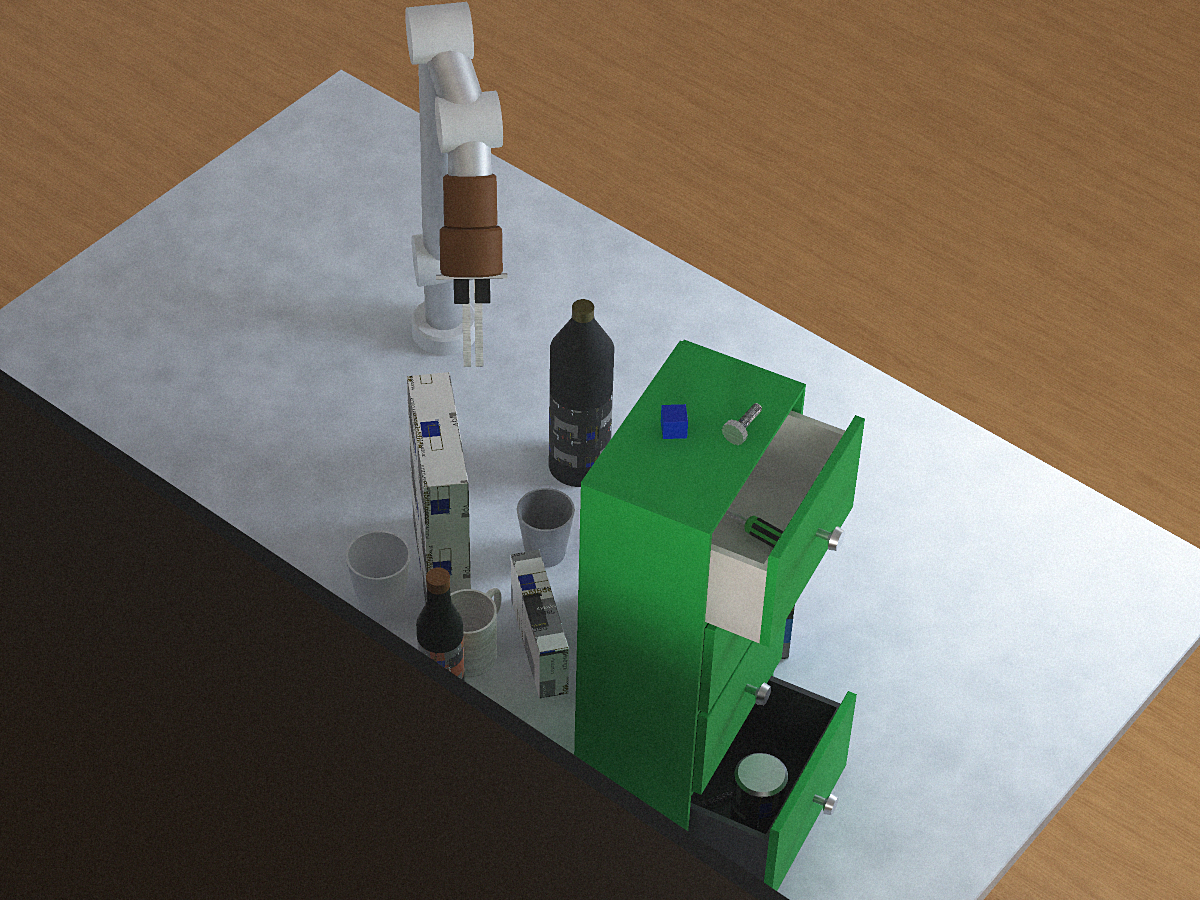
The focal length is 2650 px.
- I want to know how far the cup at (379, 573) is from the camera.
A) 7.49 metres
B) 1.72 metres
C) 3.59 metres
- C
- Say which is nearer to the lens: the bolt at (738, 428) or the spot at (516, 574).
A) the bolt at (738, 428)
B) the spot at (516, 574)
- A
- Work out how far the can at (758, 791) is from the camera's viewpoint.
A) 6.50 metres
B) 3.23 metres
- B
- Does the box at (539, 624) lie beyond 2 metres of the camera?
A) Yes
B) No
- A
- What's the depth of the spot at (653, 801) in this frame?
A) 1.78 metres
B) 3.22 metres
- B
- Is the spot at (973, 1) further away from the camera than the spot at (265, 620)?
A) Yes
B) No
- A
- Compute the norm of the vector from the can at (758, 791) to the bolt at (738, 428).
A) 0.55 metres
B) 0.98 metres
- A
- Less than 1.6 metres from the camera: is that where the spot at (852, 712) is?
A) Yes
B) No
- B
